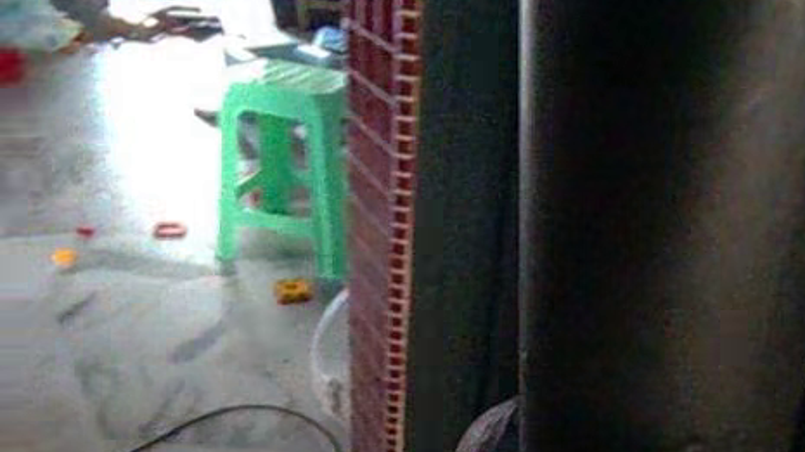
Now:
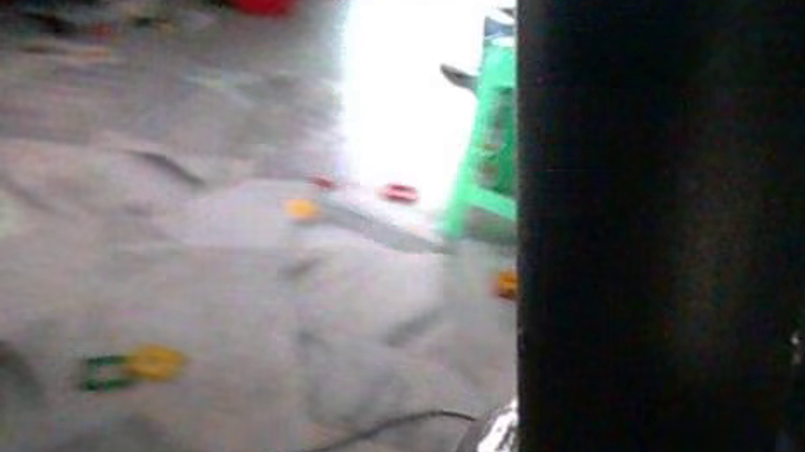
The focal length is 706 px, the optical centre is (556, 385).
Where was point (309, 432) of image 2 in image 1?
[102, 447]
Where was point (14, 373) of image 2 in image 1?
out of view
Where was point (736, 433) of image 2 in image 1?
on the gripper
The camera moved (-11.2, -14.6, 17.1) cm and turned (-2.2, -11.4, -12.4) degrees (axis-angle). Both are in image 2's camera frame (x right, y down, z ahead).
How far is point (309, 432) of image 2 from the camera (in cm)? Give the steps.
In image 1: (102, 447)
Lens distortion: small
Corrected for the turn = (102, 447) rotated by (2.2, 11.4, 12.4) degrees = (280, 340)
Disparity in y = 340 − 432 = -92 px
Pixels from centre = 340 − 385 = -45 px
Depth = (focal length × move down − pixels from centre × move ahead) / disparity = (706 × (-14.6) − (-45) × 17.1) / (-92) = (-10307.6 − (-769.5)) / (-92) = -9538.1 / (-92) = 103.7 cm
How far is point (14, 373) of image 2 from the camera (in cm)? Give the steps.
In image 1: out of view, so can't triangulate
Estimated depth ≈ 101.4 cm
